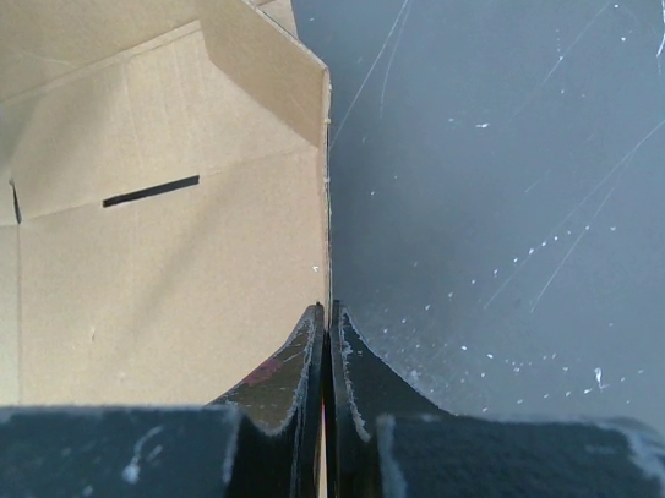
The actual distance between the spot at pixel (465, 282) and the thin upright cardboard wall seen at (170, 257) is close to 16.0 cm.
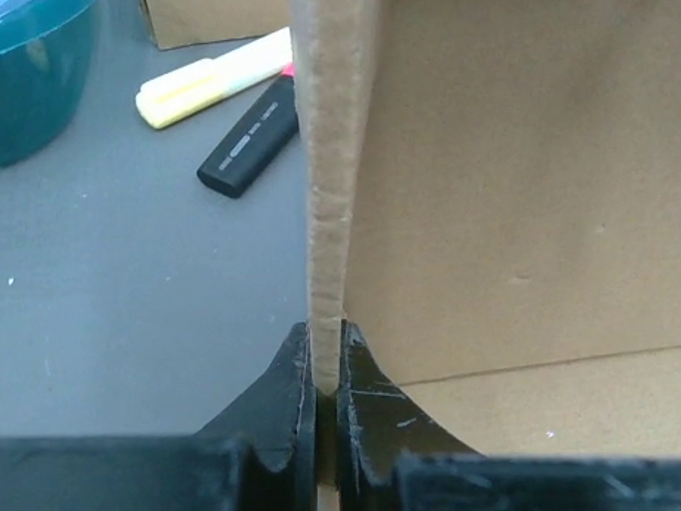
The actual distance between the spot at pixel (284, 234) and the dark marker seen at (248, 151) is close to 4.5 cm.
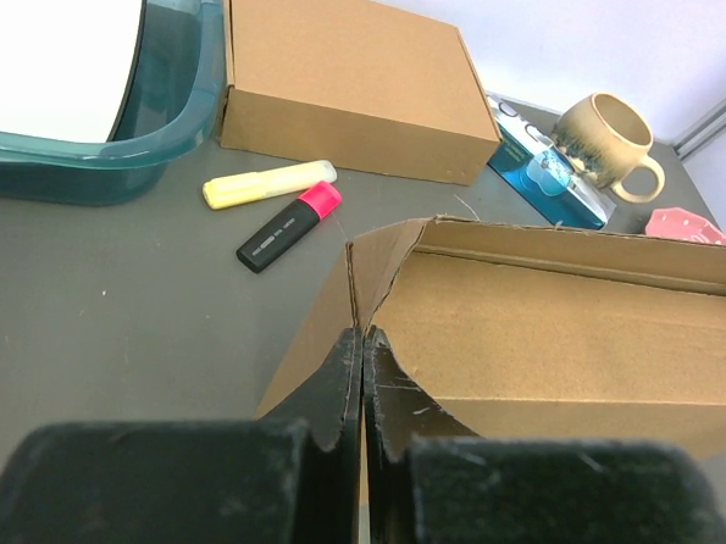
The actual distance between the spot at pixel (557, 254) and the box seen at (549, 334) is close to 3.3 cm.
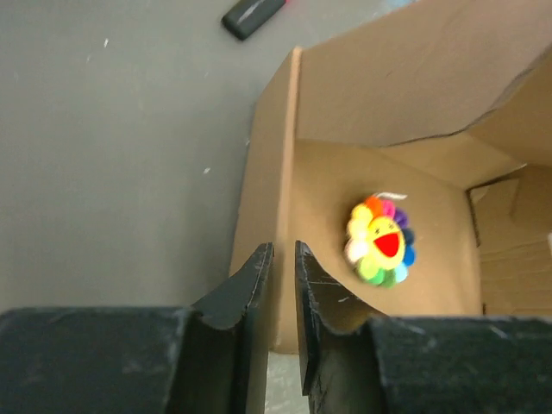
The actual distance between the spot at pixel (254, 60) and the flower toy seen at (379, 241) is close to 17.6 cm.
